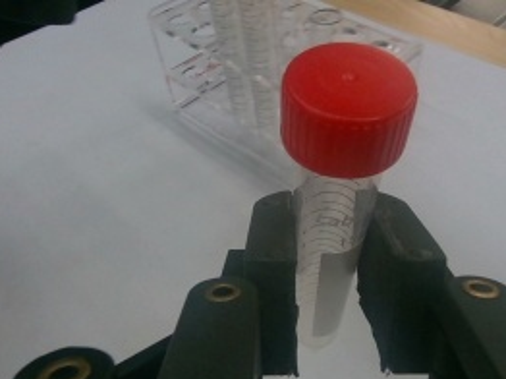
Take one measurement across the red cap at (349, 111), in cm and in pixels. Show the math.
Physical size ≈ 1.9 cm
Opposite edges: (349, 43), (349, 176)
Size in the image = 176 - 43 = 133 px
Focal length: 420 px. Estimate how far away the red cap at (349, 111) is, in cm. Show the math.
Distance from the camera = focal length * physical size / size in the image = 420 * 1.9 / 133 = 6.0 cm
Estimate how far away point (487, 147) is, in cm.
28.7
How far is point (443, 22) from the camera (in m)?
0.431
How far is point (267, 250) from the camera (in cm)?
7.9
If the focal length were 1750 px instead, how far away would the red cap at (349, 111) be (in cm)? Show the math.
Distance from the camera = focal length * physical size / size in the image = 1750 * 1.9 / 133 = 25.0 cm
